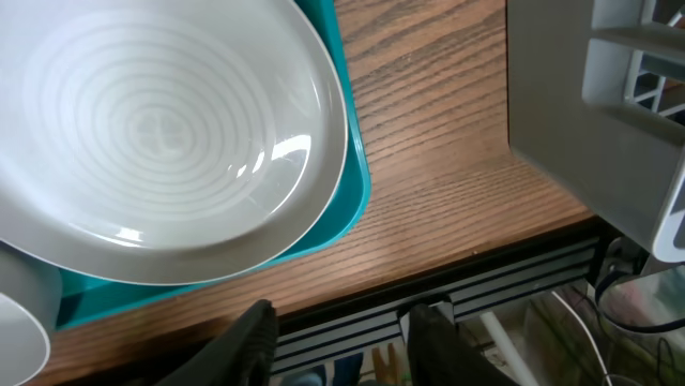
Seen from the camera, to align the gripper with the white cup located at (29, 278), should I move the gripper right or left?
left
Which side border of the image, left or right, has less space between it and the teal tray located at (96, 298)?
left
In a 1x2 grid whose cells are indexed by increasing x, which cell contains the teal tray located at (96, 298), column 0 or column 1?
column 0
